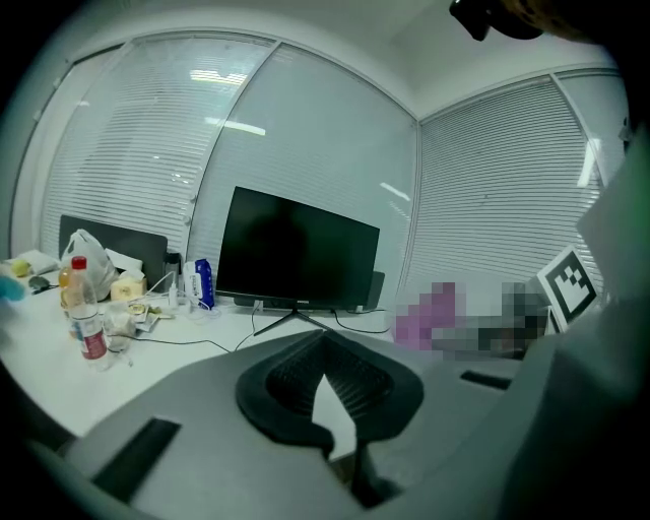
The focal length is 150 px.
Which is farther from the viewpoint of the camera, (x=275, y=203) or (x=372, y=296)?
(x=372, y=296)

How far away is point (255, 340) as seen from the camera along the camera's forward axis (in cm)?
40.8

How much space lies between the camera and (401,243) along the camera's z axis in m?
0.96

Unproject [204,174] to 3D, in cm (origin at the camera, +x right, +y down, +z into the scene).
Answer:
(-48.5, -34.5, 47.8)

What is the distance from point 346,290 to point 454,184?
971 millimetres

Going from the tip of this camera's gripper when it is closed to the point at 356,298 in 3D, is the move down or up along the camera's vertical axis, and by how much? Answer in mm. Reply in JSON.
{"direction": "down", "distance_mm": 114}

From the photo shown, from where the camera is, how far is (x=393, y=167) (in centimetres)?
87.2

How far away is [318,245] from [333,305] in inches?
9.80

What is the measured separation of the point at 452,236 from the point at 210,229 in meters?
1.25

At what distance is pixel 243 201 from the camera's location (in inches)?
17.01

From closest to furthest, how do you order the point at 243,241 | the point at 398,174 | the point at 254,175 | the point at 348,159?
the point at 243,241
the point at 254,175
the point at 348,159
the point at 398,174

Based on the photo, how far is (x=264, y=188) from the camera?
0.59m

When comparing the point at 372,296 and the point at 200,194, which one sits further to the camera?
the point at 372,296

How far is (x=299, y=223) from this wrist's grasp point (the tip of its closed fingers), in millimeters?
450

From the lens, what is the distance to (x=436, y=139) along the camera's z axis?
83.7 centimetres

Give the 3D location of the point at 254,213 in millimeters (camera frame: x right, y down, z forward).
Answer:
(-223, -146, 451)

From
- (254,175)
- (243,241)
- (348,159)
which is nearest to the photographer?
(243,241)

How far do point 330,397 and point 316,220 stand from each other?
516 millimetres

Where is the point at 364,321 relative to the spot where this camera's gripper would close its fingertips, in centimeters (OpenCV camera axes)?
(18.5, 25.2, 60.4)

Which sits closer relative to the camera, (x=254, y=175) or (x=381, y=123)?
(x=254, y=175)

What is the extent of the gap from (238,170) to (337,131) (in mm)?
562

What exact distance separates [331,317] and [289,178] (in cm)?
66.7

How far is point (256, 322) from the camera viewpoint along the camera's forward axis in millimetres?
513

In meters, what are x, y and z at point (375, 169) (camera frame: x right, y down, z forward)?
(0.299, -0.540, 0.813)

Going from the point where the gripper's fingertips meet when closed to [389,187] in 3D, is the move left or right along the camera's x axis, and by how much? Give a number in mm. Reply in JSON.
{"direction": "right", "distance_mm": 397}

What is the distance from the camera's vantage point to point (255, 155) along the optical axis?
556mm

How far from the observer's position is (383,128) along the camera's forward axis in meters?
0.81
